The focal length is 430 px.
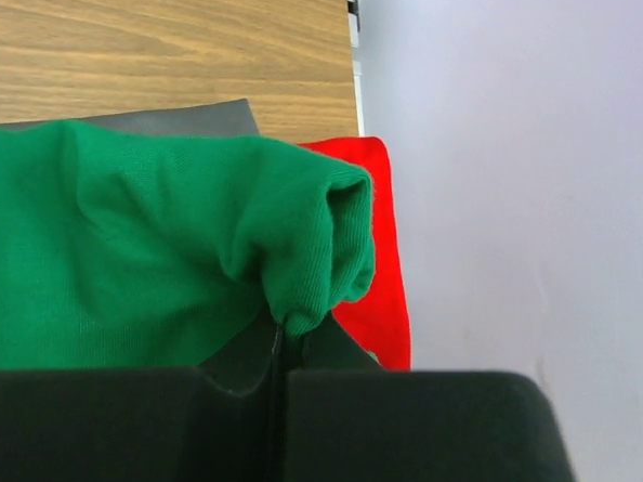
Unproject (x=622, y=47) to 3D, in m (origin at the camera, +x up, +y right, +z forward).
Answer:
(0.083, 0.128, 0.180)

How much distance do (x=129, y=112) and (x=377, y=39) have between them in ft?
0.592

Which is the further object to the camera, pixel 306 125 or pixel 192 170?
pixel 306 125

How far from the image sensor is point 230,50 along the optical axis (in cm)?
19.9

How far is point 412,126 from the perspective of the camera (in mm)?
269

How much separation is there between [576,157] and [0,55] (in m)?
0.240

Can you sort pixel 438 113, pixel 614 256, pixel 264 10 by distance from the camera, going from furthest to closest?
pixel 438 113 → pixel 264 10 → pixel 614 256

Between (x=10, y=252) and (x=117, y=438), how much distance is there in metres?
0.132

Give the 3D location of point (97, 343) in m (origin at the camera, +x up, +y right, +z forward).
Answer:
(-0.033, -0.072, 0.135)

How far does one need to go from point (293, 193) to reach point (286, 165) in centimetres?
1.7

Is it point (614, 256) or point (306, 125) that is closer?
point (614, 256)

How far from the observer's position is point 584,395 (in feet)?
0.671

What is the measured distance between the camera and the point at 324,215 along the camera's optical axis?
0.357 feet

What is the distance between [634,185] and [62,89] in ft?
0.771

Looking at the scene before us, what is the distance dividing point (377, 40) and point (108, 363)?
0.251 metres

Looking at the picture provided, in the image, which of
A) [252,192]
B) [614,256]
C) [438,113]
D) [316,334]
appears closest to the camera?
[316,334]

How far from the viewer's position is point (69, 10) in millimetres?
159

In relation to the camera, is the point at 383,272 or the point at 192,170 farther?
the point at 383,272

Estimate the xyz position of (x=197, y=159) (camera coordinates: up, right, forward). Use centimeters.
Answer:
(2.7, -4.2, 14.3)

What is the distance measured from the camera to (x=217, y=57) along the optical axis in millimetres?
195

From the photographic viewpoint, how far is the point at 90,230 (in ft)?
0.457

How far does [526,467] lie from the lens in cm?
3.0

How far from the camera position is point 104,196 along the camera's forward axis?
0.454 ft
